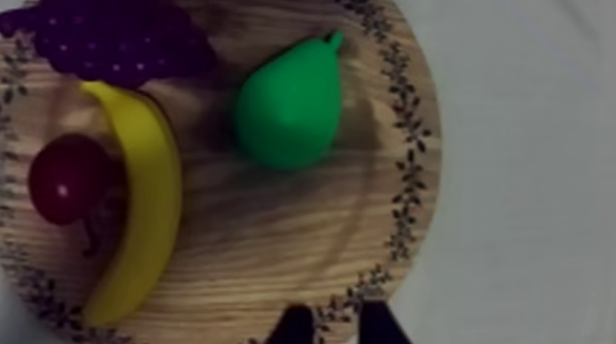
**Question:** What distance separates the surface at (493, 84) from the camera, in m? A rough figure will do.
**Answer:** 0.41 m

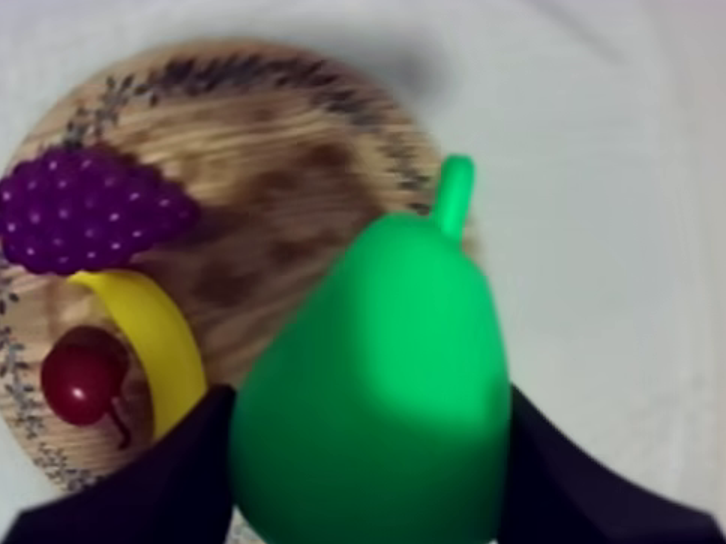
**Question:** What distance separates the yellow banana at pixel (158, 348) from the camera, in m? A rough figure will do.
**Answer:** 0.30 m

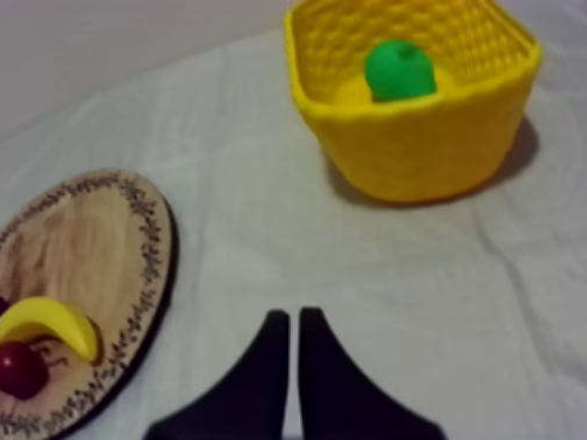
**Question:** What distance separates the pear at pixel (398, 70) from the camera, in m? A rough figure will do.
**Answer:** 0.37 m

